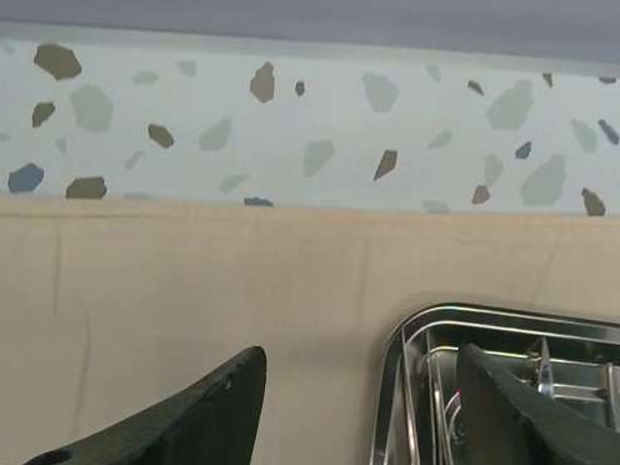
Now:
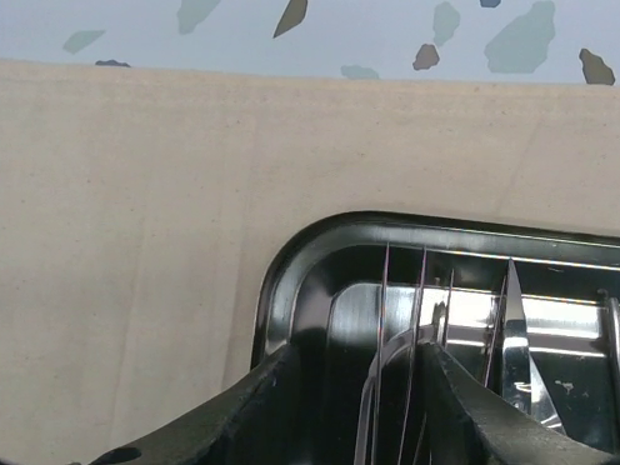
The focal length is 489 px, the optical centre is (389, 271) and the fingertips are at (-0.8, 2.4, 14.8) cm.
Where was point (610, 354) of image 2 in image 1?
[607, 400]
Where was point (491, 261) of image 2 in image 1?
[530, 336]
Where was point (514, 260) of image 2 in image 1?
[545, 335]
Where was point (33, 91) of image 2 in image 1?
[201, 227]
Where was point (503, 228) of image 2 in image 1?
[538, 316]
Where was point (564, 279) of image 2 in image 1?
[577, 348]
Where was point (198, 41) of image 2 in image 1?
[318, 184]
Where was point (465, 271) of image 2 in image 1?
[515, 346]
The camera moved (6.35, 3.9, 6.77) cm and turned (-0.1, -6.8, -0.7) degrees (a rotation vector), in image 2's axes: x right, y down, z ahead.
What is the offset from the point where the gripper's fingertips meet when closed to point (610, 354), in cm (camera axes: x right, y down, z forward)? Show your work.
Same point in image 1: (607, 400)
Lens distortion: small
With the camera's turn undone = (607, 400) rotated by (0.1, 6.8, 0.7) degrees = (679, 410)
Parallax in x = 679 − 610 = 69 px
Pixels from centre = 679 − 389 = 290 px
Depth = (focal length × move right − pixels from centre × move ahead) ÷ parallax = (489 × 6.35 − 290 × 6.77) ÷ 69 = (3105.15 − 1963.3) ÷ 69 = 1141.85 ÷ 69 = 16.5 cm
Right of the camera = (x − centre x) × depth ÷ focal length = (610 − 389) × 16.5 ÷ 489 = 7.5 cm
Down from the camera = (y − centre y) × depth ÷ focal length = (354 − 271) × 16.5 ÷ 489 = 2.8 cm
From the fingertips = (right, down, depth) − fingertips = (7.5, 2.8, 16.5) − (-0.8, 2.4, 14.8) = (8.3, 0.4, 1.7) cm
Is that point where the fingertips would close? no
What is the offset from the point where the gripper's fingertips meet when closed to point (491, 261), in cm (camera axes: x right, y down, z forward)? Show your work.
Same point in image 1: (530, 336)
Lens distortion: small
With the camera's turn undone = (530, 336) rotated by (0.1, 6.8, 0.7) degrees = (595, 340)
Parallax in x = 595 − 491 = 104 px
Pixels from centre = 595 − 389 = 206 px
Depth = (focal length × move right − pixels from centre × move ahead) ÷ parallax = (489 × 6.35 − 206 × 6.77) ÷ 104 = (3105.15 − 1394.62) ÷ 104 = 1710.53 ÷ 104 = 16.4 cm
Right of the camera = (x − centre x) × depth ÷ focal length = (491 − 389) × 16.4 ÷ 489 = 3.4 cm
Down from the camera = (y − centre y) × depth ÷ focal length = (261 − 271) × 16.4 ÷ 489 = -0.3 cm
From the fingertips = (right, down, depth) − fingertips = (3.4, -0.3, 16.4) − (-0.8, 2.4, 14.8) = (4.2, -2.7, 1.6) cm
Is that point where the fingertips would close? no
